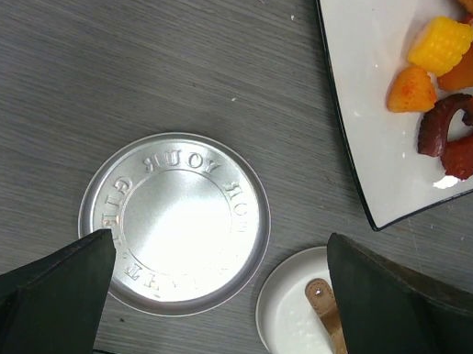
| fingertips → the plate at [373, 16] | 21.3 cm. |
| tool tip to the food at [468, 72] | 24.2 cm. |
| the small round dish at [181, 201] left-right offset from the fingertips | 3.1 cm left. |
| measured fingertip distance to the brown strap at [320, 293] | 15.5 cm. |
| jaw tips to the small round dish at [181, 201] forward along the gripper's pointing direction | 8.8 cm. |
